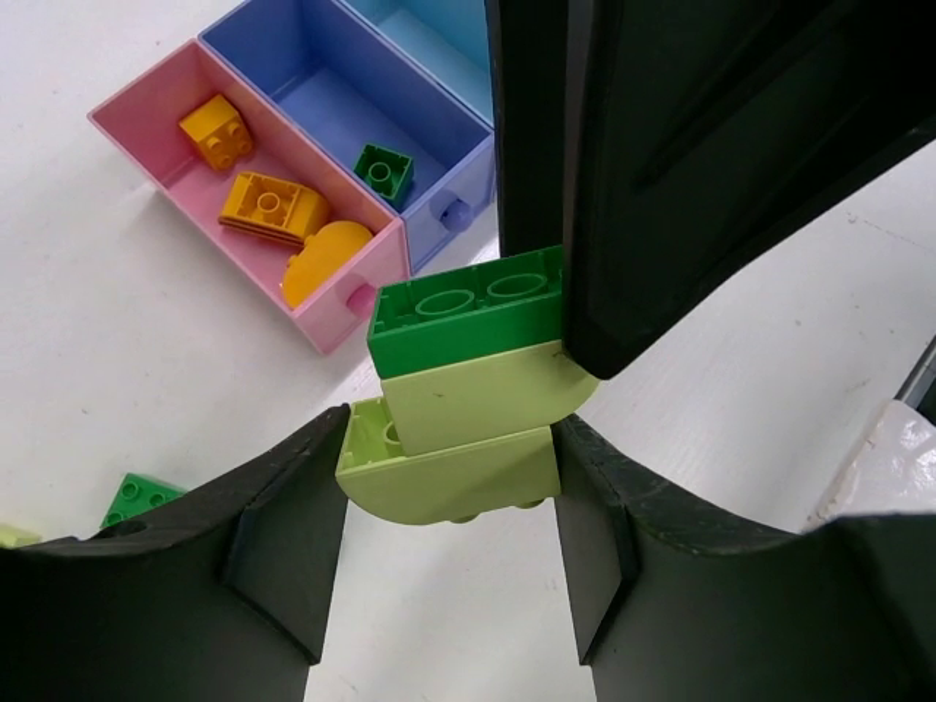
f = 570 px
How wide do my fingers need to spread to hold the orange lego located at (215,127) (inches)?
Looks like 1.3 inches.
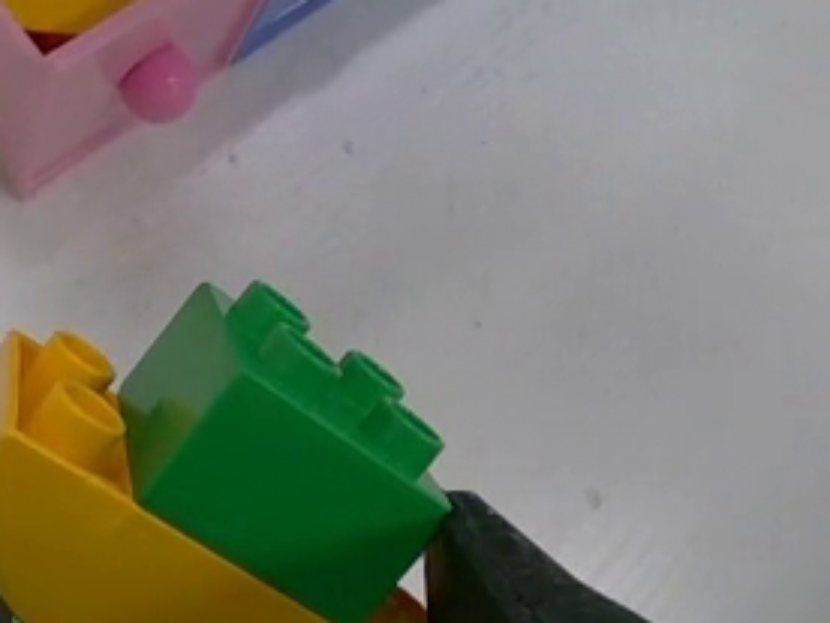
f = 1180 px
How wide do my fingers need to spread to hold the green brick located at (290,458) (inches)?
Looks like 1.1 inches.
